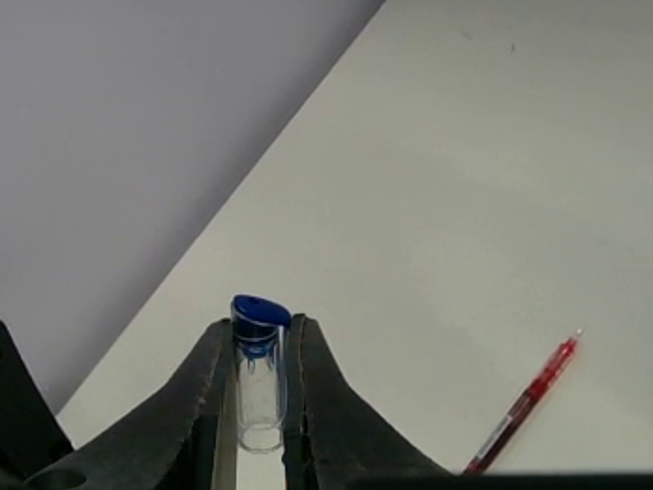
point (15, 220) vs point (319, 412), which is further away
point (15, 220)
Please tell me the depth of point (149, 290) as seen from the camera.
71.9 cm
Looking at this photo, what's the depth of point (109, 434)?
8.9 cm
